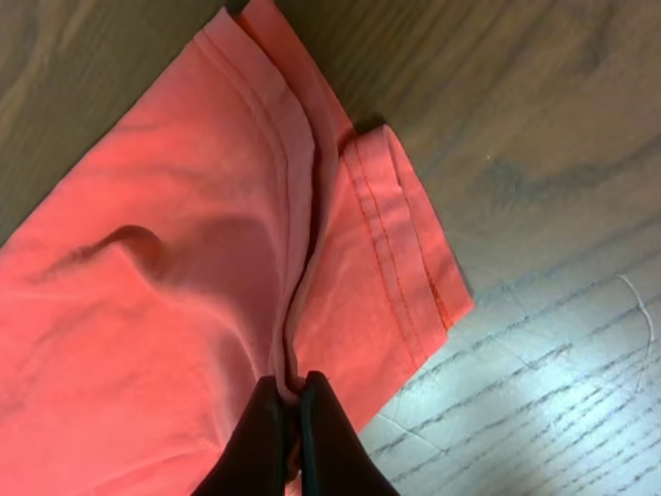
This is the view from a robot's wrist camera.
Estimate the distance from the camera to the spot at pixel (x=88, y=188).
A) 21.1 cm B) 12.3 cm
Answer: A
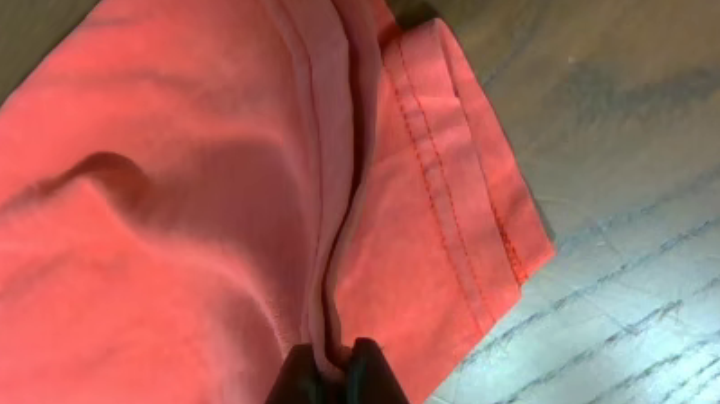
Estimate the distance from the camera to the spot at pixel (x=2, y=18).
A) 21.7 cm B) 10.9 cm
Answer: A
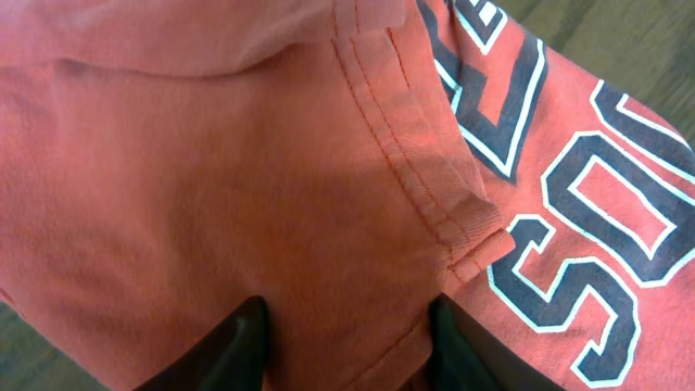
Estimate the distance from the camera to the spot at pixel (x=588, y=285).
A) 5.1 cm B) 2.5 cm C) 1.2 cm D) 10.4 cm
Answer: D
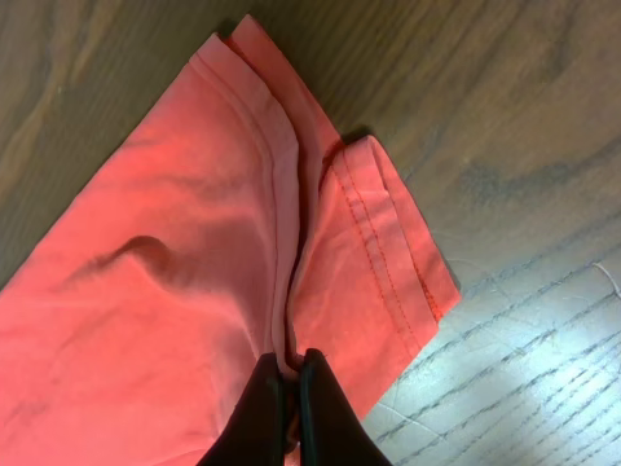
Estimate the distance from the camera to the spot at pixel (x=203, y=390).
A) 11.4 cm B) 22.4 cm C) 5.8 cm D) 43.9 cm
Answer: B
